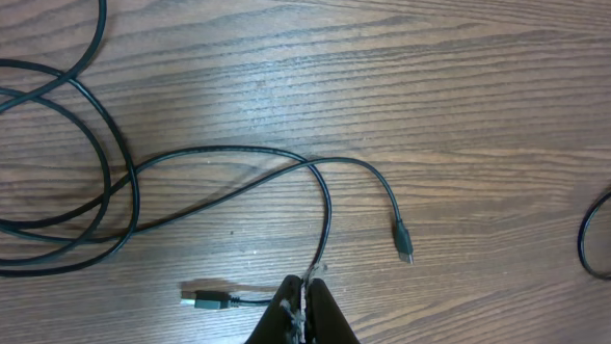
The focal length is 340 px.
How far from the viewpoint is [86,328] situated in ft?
0.880

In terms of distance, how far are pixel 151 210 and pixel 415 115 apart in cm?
24.2

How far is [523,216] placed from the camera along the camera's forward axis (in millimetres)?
370

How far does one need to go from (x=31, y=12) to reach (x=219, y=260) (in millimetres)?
220

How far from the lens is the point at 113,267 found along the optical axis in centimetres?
26.6

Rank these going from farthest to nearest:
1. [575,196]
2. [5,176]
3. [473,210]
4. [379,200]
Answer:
[575,196] > [473,210] > [379,200] > [5,176]

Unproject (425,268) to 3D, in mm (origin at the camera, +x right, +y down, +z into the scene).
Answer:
(124, 100, 347)

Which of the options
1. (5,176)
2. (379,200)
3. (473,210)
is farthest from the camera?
(473,210)

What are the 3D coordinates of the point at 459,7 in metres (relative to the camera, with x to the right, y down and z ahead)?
(0.141, -0.150, 0.305)

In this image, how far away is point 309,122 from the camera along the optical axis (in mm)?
287

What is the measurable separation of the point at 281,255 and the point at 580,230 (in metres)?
0.363

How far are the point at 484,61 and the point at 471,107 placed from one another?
0.147 ft

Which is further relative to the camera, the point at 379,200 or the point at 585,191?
the point at 585,191

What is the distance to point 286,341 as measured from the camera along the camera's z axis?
61 mm

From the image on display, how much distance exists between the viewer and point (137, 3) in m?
0.239

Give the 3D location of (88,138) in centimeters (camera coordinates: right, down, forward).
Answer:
(-15.8, -2.4, 24.5)

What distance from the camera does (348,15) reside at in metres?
0.280

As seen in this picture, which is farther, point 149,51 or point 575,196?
point 575,196

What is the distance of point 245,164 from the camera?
0.916 feet

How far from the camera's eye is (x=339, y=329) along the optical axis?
0.208 ft

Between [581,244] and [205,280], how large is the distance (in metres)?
0.431

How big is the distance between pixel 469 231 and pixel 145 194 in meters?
0.313

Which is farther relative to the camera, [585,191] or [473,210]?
[585,191]
